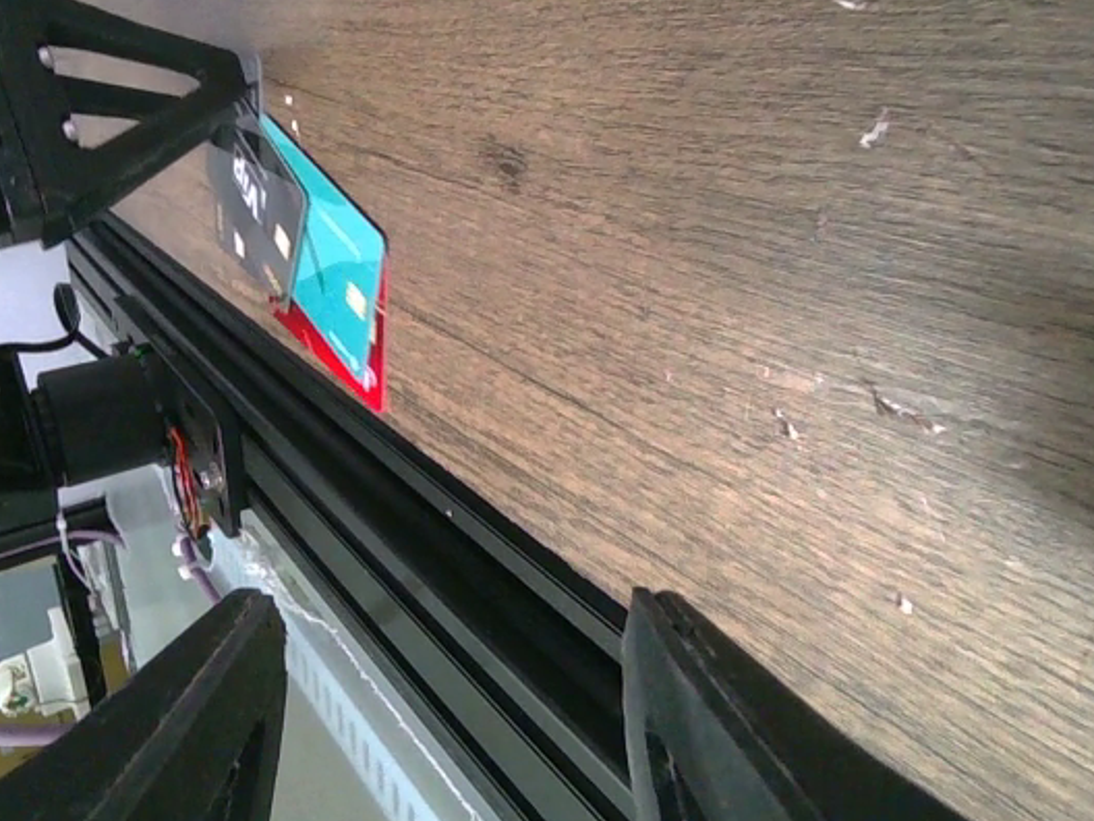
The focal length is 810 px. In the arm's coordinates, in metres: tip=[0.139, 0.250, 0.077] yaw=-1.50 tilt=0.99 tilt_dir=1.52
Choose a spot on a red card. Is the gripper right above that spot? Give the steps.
Red card: at (301, 326)
Spot straight below the gripper: (802, 484)
Error right in the image ≈ -0.193 m
Error up in the image ≈ -0.025 m (as if seen from straight overhead; perspective puts the point's pixel above the landing spot)
Image right, in the arm's axes = (cos(yaw), sin(yaw)) = (cos(-1.50), sin(-1.50)) = (0.071, -0.997)
Image up, in the arm's axes = (-sin(yaw), cos(yaw)) = (0.997, 0.071)
Move = error right × image right + error up × image up = -0.193 × (0.071, -0.997) + (-0.025) × (0.997, 0.071) = (-0.039, 0.191) m
Target = tip + move = (0.139, 0.250) + (-0.039, 0.191) = (0.100, 0.441) m
Distance to move = √((-0.039)² + 0.191²) = 0.195 m
Lined up (within 0.02 m)? 0.195 ≥ 0.02, so no
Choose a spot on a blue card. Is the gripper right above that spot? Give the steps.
Blue card: at (342, 247)
Spot straight below the gripper: (802, 484)
Error right in the image ≈ -0.156 m
Error up in the image ≈ 0.010 m
Image right, in the arm's axes = (cos(yaw), sin(yaw)) = (cos(-1.50), sin(-1.50)) = (0.071, -0.997)
Image up, in the arm's axes = (-sin(yaw), cos(yaw)) = (0.997, 0.071)
Move = error right × image right + error up × image up = -0.156 × (0.071, -0.997) + 0.010 × (0.997, 0.071) = (-0.001, 0.156) m
Target = tip + move = (0.139, 0.250) + (-0.001, 0.156) = (0.138, 0.406) m
Distance to move = √((-0.001)² + 0.156²) = 0.156 m
Lined up (within 0.02 m)? 0.156 ≥ 0.02, so no
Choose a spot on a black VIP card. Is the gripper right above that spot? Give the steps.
Black VIP card: at (260, 195)
Spot straight below the gripper: (802, 484)
Error right in the image ≈ -0.219 m
Error up in the image ≈ 0.018 m
Image right, in the arm's axes = (cos(yaw), sin(yaw)) = (cos(-1.50), sin(-1.50)) = (0.071, -0.997)
Image up, in the arm's axes = (-sin(yaw), cos(yaw)) = (0.997, 0.071)
Move = error right × image right + error up × image up = -0.219 × (0.071, -0.997) + 0.018 × (0.997, 0.071) = (0.002, 0.220) m
Target = tip + move = (0.139, 0.250) + (0.002, 0.220) = (0.141, 0.470) m
Distance to move = √(0.002² + 0.220²) = 0.220 m
Lined up (within 0.02 m)? 0.220 ≥ 0.02, so no
